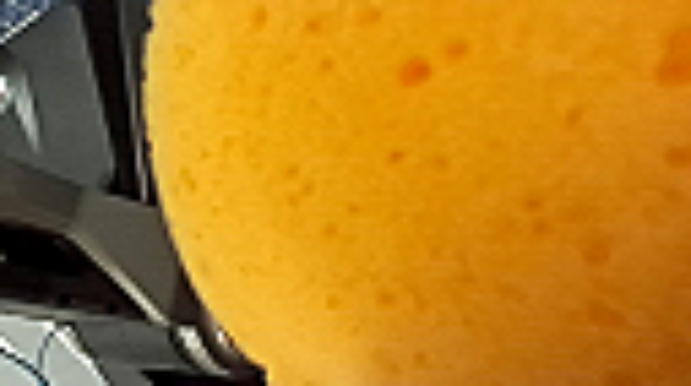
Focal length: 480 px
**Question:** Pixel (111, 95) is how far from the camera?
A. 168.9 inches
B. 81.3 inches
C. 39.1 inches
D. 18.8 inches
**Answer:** D

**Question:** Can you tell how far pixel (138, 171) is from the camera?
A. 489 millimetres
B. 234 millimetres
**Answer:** A

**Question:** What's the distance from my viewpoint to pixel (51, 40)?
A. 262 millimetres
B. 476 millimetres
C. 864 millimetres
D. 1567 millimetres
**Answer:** B

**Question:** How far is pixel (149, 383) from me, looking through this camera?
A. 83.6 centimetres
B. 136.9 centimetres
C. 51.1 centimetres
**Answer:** C

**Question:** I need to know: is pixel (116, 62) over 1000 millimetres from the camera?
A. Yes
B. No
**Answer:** B

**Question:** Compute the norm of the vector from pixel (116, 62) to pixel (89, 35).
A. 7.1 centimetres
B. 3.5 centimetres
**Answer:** B

